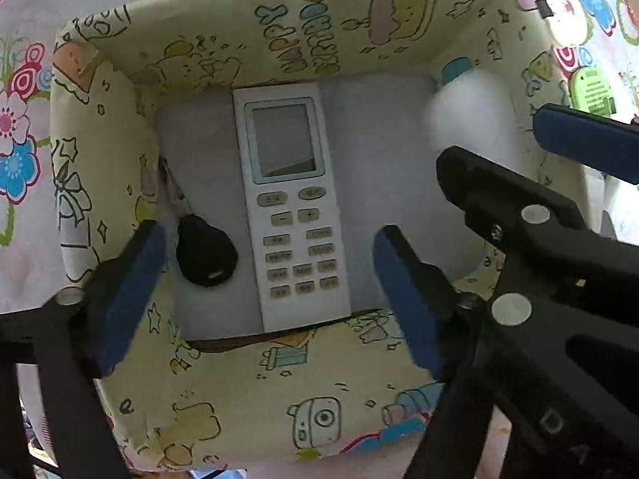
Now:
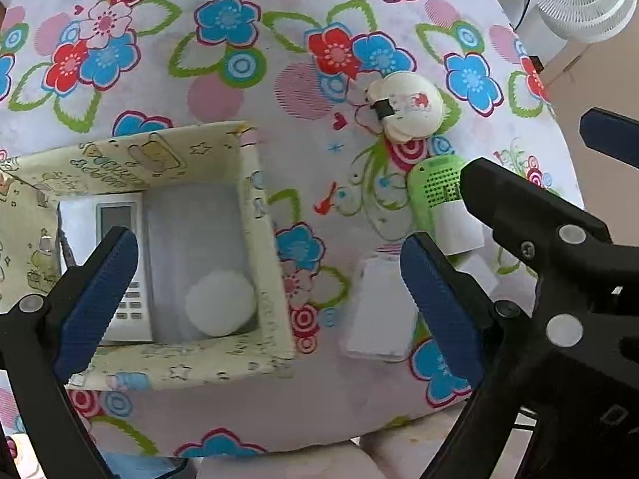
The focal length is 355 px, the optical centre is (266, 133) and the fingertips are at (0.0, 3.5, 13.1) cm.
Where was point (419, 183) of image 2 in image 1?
[581, 92]
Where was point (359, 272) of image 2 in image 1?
[583, 183]
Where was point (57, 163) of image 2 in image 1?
[225, 13]
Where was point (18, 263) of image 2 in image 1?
[112, 216]
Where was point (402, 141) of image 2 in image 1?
[561, 45]
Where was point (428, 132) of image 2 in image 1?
[579, 41]
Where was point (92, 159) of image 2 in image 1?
[302, 6]
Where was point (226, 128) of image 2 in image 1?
out of view
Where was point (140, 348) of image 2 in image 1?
[348, 326]
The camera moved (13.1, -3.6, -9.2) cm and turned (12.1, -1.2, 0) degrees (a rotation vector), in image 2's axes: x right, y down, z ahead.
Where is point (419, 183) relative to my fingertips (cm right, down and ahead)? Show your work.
In image 1: (581, 92)
Lens distortion: too large to triangulate
Depth ≈ 29.6 cm
Right of the camera ≈ 13.8 cm
Down from the camera ≈ 4.5 cm
From the fingertips = (right, down, depth) − fingertips = (13.8, 4.5, 29.6) − (0.0, 3.5, 13.1) = (13.8, 1.0, 16.5) cm
Would the fingertips close on that exact spot? no
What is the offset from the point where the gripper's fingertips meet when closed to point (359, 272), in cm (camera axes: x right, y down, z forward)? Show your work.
In image 1: (583, 183)
Lens distortion: too large to triangulate
Depth ≈ 25.4 cm
Right of the camera ≈ 7.2 cm
Down from the camera ≈ 10.8 cm
From the fingertips = (right, down, depth) − fingertips = (7.2, 10.8, 25.4) − (0.0, 3.5, 13.1) = (7.2, 7.3, 12.3) cm
Would the fingertips close on that exact spot? no
